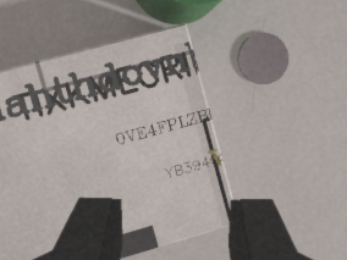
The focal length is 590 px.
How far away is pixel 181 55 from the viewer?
19.3 centimetres

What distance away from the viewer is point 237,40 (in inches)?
8.73

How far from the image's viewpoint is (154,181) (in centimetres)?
19.4

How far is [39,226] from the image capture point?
190mm

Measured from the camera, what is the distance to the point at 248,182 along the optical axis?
0.737ft

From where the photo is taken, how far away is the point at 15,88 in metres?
0.188

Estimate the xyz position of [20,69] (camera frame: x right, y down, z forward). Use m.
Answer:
(-0.048, -0.019, 0.188)

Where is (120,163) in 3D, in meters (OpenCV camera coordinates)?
(-0.017, 0.011, 0.192)

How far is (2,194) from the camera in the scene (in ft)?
0.619

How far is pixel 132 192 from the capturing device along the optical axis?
19.3 cm

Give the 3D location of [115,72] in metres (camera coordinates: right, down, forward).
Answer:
(-0.019, -0.018, 0.191)

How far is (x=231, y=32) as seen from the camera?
0.726ft
